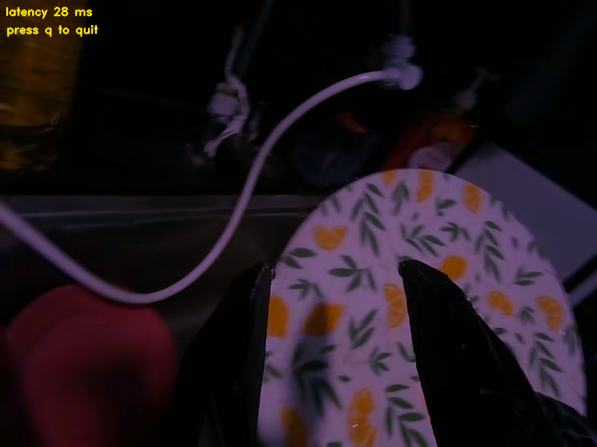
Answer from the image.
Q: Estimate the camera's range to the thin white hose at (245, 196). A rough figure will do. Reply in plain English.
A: From where the picture was taken, the thin white hose at (245, 196) is about 473 mm away.
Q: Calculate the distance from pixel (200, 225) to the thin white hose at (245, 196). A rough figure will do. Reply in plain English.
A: distance from pixel (200, 225) to the thin white hose at (245, 196) is roughly 66 mm
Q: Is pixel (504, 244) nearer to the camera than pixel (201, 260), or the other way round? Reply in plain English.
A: When pixel (201, 260) and pixel (504, 244) are compared by distance to the camera, the closer is pixel (504, 244).
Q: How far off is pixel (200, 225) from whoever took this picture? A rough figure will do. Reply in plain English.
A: From the viewpoint of this photo, pixel (200, 225) is 458 mm away.
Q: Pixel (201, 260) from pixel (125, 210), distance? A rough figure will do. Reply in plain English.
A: As the crow flies, pixel (201, 260) to pixel (125, 210) is 131 mm.
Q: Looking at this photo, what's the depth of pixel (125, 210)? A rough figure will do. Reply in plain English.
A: The depth of pixel (125, 210) is 384 mm.
